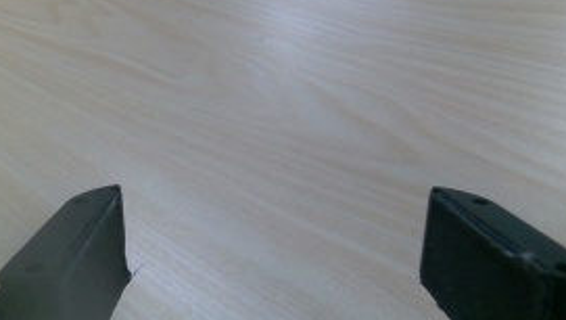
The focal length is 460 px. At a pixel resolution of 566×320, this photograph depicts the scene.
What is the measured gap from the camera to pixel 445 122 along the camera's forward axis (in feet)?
0.660

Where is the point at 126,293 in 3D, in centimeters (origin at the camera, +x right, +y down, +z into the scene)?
(-5.7, 4.8, 15.7)

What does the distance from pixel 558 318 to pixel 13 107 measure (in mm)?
252

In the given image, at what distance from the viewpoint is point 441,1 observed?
0.261 m

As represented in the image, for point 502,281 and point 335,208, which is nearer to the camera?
point 502,281

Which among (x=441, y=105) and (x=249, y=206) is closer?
(x=249, y=206)

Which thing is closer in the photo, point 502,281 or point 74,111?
point 502,281

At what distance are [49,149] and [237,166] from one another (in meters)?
0.095

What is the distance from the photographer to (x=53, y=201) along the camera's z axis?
18.7 centimetres

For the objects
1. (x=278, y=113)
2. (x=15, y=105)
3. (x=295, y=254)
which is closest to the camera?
(x=295, y=254)

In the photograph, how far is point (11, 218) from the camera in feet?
0.600

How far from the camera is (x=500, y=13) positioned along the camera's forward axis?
249 millimetres

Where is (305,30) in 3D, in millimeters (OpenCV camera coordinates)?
(12, -70, 254)

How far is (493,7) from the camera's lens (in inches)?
9.95

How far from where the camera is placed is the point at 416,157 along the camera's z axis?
19.0 cm

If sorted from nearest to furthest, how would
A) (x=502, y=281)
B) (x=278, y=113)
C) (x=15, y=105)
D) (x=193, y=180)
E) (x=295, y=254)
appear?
(x=502, y=281) → (x=295, y=254) → (x=193, y=180) → (x=278, y=113) → (x=15, y=105)

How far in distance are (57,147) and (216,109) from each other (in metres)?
0.079

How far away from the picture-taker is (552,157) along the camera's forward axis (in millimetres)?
185

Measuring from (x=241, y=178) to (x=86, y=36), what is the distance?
155 millimetres

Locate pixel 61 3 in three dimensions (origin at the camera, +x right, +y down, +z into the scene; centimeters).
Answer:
(-15.2, -10.8, 30.2)

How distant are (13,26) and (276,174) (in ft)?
0.732

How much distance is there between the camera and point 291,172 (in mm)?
189

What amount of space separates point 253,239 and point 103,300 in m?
0.090
